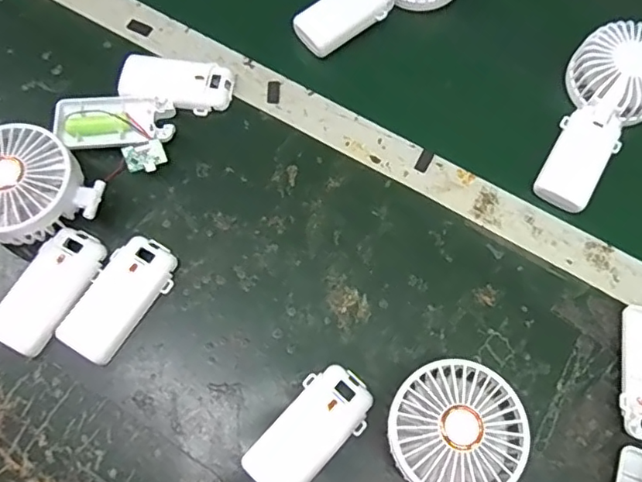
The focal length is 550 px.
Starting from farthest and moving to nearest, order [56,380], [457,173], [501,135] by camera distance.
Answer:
[501,135], [457,173], [56,380]

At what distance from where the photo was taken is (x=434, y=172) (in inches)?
18.08

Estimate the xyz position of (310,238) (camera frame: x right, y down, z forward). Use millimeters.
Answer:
(-8, -2, 441)

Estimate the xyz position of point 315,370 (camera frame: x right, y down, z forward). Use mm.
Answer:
(-4, 93, 401)

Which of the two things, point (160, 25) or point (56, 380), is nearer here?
point (56, 380)

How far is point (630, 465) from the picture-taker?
36.6cm

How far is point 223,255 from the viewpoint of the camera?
0.437m

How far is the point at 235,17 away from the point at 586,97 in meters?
0.550

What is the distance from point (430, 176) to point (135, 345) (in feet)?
0.869

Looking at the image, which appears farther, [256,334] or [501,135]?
[501,135]

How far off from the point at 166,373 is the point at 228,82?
248 mm

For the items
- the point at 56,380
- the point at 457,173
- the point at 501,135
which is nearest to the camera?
the point at 56,380

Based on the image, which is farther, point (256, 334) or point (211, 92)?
point (211, 92)

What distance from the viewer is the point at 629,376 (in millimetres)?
387

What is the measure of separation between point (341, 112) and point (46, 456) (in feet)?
1.125

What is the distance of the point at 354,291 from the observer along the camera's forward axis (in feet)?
1.392

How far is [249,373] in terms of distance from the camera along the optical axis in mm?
402

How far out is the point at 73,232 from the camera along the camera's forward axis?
434 millimetres

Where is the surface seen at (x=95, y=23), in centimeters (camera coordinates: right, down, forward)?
(-20.7, -20.0, 52.2)

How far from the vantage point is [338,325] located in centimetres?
41.4

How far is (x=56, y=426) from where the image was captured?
39.3 cm

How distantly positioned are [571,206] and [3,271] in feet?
1.492

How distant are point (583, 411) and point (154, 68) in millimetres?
437
